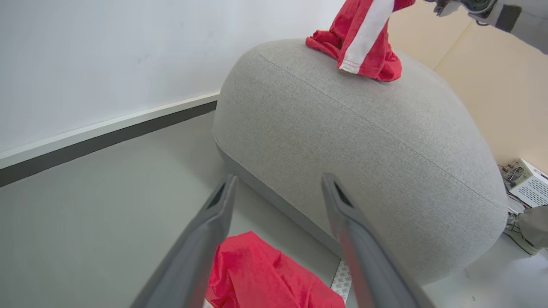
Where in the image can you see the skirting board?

[107, 132]

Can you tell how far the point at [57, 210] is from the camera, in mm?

roughly 362 millimeters

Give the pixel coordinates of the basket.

no basket visible

